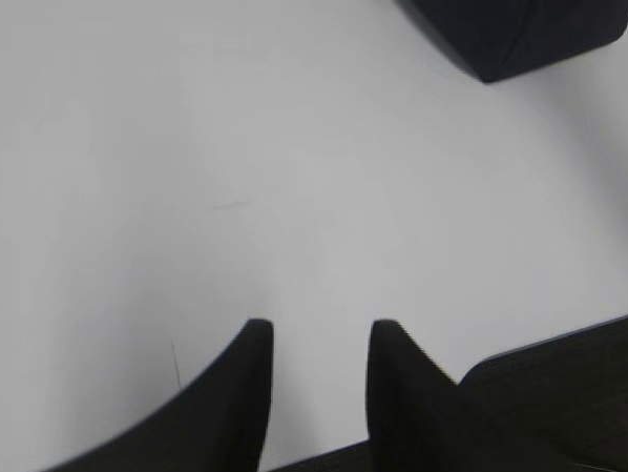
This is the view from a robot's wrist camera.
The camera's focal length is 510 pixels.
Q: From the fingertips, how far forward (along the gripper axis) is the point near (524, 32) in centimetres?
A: 32.9
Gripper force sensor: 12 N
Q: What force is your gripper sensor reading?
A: My gripper force sensor reads 12 N.
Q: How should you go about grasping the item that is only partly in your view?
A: I should move so that all of it is in view, then close my fingers on it gently.
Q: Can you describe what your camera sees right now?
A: I see a pale, mostly bare surface with a few faint marks on it. A dark object is partly in view at the top right, and there is a dark area beyond the edge of the surface at the bottom right. The two dark fingers of my gripper show at the bottom.
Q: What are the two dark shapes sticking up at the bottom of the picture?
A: My gripper's fingers
